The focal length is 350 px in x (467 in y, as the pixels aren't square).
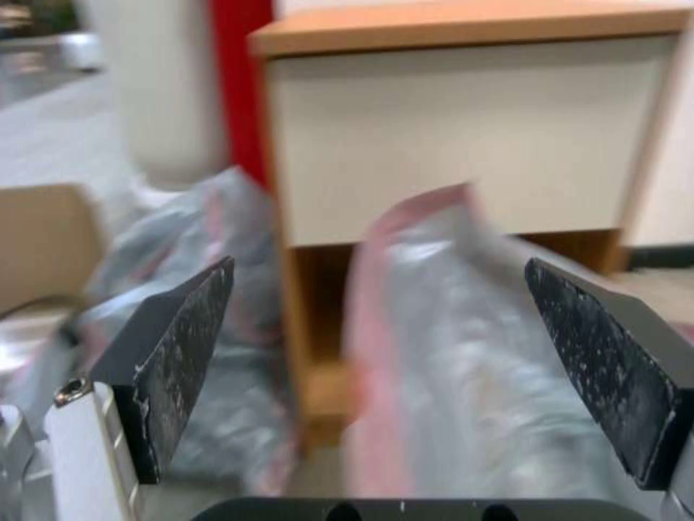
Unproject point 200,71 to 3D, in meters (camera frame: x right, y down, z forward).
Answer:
(-0.356, -0.349, 0.858)

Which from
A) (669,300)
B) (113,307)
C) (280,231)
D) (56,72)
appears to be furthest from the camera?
(56,72)

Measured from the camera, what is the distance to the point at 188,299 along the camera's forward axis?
9.6 centimetres

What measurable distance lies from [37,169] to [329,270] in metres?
1.43

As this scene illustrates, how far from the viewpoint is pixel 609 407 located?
87mm

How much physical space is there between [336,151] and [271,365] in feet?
0.87

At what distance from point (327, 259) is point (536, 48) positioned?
0.49 m

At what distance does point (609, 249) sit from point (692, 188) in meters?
0.54

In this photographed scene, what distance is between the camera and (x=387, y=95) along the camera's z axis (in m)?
0.33

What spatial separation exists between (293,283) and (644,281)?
0.77 m

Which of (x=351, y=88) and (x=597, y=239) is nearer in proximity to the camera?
(x=351, y=88)

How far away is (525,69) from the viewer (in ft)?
1.04

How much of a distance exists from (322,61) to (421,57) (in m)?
0.09

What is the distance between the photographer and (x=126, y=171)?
53.09 inches

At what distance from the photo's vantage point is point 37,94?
2408 millimetres

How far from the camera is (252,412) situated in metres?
0.40

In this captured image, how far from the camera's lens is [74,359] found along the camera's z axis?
0.67 meters

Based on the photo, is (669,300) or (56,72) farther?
(56,72)

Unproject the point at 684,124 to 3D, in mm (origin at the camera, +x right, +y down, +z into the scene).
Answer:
(649, -200, 671)

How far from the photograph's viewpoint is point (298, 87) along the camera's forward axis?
329 mm

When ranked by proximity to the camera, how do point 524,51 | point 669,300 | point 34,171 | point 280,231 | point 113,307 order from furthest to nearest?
point 34,171, point 669,300, point 113,307, point 280,231, point 524,51

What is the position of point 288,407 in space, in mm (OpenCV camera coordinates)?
(-83, 158, 511)

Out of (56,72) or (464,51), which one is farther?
(56,72)
